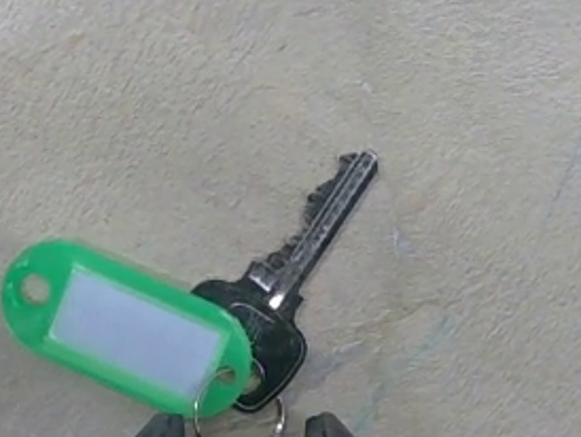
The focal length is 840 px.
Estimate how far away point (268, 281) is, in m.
0.154
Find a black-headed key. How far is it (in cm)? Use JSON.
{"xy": [261, 298], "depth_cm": 15.4}
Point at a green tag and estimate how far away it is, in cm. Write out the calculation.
Location: (96, 315)
Edges: (6, 273), (245, 383)
Apparent size = √((245 - 6)² + (383 - 273)²) = 263 px
Physical size ≈ 4.9 cm
Distance from the camera = focal length · physical size / apparent size = 840 · 4.9 / 263 = 15.7 cm
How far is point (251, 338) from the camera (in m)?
0.155
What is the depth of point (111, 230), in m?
0.154
